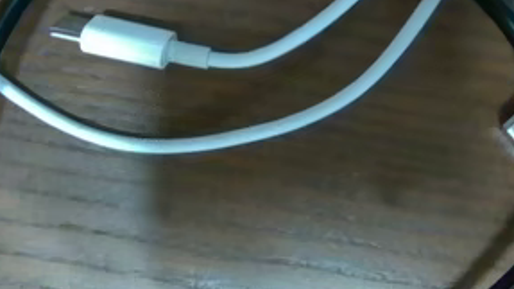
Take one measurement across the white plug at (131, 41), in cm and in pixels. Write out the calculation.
Real span ~ 3.3 cm
Endpoints: (55, 24), (209, 60)
Span in the image = sqrt((209 - 55)**2 + (60 - 24)**2) = 158 px
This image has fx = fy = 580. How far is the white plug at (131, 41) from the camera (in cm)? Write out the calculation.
Depth = focal length * real span / span in the image = 580 * 3.3 / 158 = 12.1 cm
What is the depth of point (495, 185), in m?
0.13
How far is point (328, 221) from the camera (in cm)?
13.2
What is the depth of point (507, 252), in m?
0.14
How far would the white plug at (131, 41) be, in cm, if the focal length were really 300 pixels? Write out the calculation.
Depth = focal length * real span / span in the image = 300 * 3.3 / 158 = 6.3 cm
